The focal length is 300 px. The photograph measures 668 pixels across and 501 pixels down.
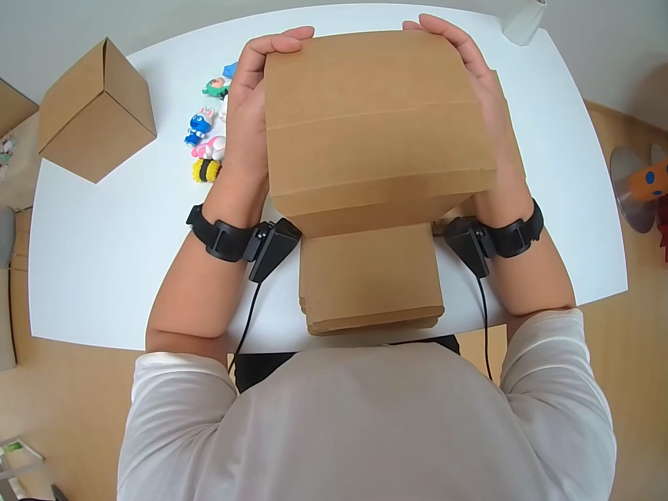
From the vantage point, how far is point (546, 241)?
271 millimetres

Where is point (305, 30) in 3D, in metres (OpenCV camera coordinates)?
(-0.027, -0.189, 0.208)

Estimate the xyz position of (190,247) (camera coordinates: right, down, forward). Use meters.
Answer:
(-0.141, -0.003, 0.272)

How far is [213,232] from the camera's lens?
260mm

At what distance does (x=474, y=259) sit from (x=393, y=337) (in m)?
0.132

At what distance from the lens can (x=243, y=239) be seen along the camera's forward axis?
27.9cm

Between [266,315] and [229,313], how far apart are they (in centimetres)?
8.1

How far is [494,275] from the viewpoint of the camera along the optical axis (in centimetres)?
31.3

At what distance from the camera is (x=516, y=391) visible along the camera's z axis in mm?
224

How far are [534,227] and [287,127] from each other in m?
0.243

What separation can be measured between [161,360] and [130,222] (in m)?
0.290

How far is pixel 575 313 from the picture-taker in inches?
9.91

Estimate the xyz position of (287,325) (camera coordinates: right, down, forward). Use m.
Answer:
(-0.062, 0.100, 0.389)

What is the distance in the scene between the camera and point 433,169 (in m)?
0.178

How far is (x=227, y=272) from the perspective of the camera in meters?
0.279

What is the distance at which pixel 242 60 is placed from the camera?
7.97 inches
